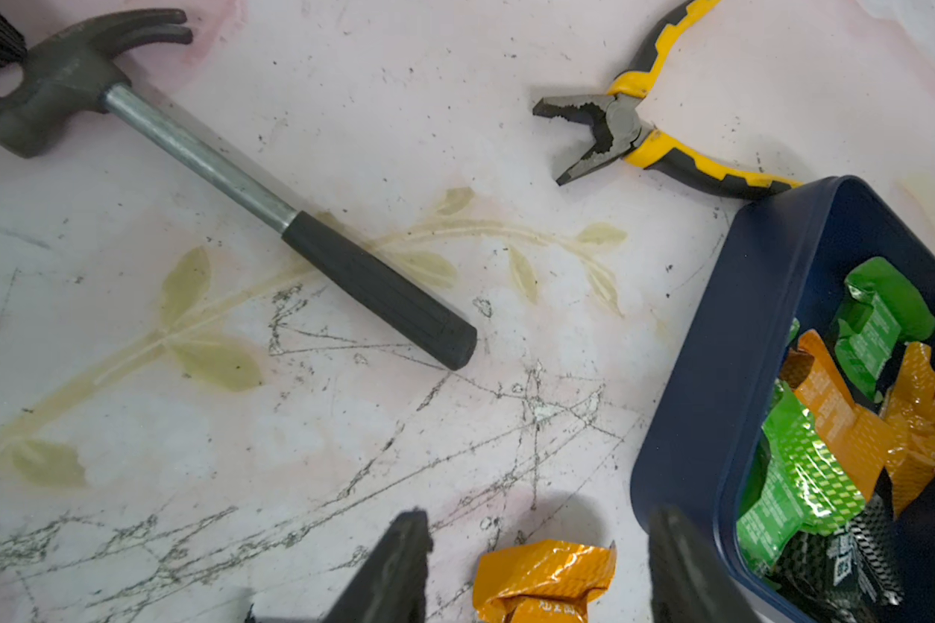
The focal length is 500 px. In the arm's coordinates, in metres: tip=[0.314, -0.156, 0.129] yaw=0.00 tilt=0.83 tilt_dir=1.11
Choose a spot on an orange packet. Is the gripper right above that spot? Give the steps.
Orange packet: at (542, 581)
Where the gripper would land: (412, 466)
Offset right in the picture ≈ 0.047 m
Offset up in the picture ≈ -0.039 m
Picture right, in the arm's axes = (cos(yaw), sin(yaw)) = (cos(0.00), sin(0.00)) = (1.000, 0.000)
Picture up, in the arm's axes = (-sin(yaw), cos(yaw)) = (0.000, 1.000)
Move = offset right × picture right + offset up × picture up = 0.047 × (1.000, 0.000) + (-0.039) × (0.000, 1.000) = (0.047, -0.039) m
New position = tip + move = (0.314, -0.156) + (0.047, -0.039) = (0.361, -0.195) m
Distance to move = √(0.047² + (-0.039)²) = 0.061 m
Lined up (within 0.02 m)? 0.061 ≥ 0.02, so no
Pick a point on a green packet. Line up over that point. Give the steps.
Green packet: at (810, 498)
Where the gripper would land: (412, 466)
Offset right in the picture ≈ 0.158 m
Offset up in the picture ≈ -0.015 m
Picture right, in the arm's axes = (cos(yaw), sin(yaw)) = (cos(0.00), sin(0.00)) = (1.000, 0.000)
Picture up, in the arm's axes = (-sin(yaw), cos(yaw)) = (0.000, 1.000)
Move = offset right × picture right + offset up × picture up = 0.158 × (1.000, 0.000) + (-0.015) × (0.000, 1.000) = (0.158, -0.015) m
New position = tip + move = (0.314, -0.156) + (0.158, -0.015) = (0.472, -0.171) m
Distance to move = √(0.158² + (-0.015)²) = 0.159 m
Lined up before moving (within 0.02 m)? 0.159 ≥ 0.02, so no
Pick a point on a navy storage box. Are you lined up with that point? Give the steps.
Navy storage box: at (800, 237)
Where the gripper would land: (412, 466)
Offset right in the picture ≈ 0.160 m
Offset up in the picture ≈ 0.091 m
Picture right, in the arm's axes = (cos(yaw), sin(yaw)) = (cos(0.00), sin(0.00)) = (1.000, 0.000)
Picture up, in the arm's axes = (-sin(yaw), cos(yaw)) = (0.000, 1.000)
Move = offset right × picture right + offset up × picture up = 0.160 × (1.000, 0.000) + 0.091 × (0.000, 1.000) = (0.160, 0.091) m
New position = tip + move = (0.314, -0.156) + (0.160, 0.091) = (0.474, -0.065) m
Distance to move = √(0.160² + 0.091²) = 0.184 m
Lined up (within 0.02 m)? 0.184 ≥ 0.02, so no
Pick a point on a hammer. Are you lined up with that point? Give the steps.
Hammer: at (74, 82)
Where the gripper would land: (412, 466)
Offset right in the picture ≈ -0.116 m
Offset up in the picture ≈ 0.113 m
Picture right, in the arm's axes = (cos(yaw), sin(yaw)) = (cos(0.00), sin(0.00)) = (1.000, 0.000)
Picture up, in the arm's axes = (-sin(yaw), cos(yaw)) = (0.000, 1.000)
Move = offset right × picture right + offset up × picture up = -0.116 × (1.000, 0.000) + 0.113 × (0.000, 1.000) = (-0.116, 0.113) m
New position = tip + move = (0.314, -0.156) + (-0.116, 0.113) = (0.198, -0.043) m
Distance to move = √((-0.116)² + 0.113²) = 0.162 m
Lined up (within 0.02 m)? 0.162 ≥ 0.02, so no
